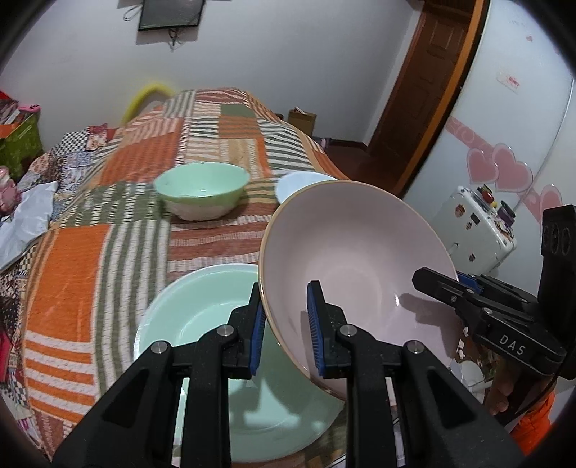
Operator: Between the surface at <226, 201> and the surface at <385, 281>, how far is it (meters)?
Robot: ~0.214m
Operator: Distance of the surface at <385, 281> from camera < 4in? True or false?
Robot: False
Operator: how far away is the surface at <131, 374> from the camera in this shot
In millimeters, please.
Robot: ~47mm
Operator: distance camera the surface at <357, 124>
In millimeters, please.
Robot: ~2098mm
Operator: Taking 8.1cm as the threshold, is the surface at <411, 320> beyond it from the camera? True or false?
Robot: True
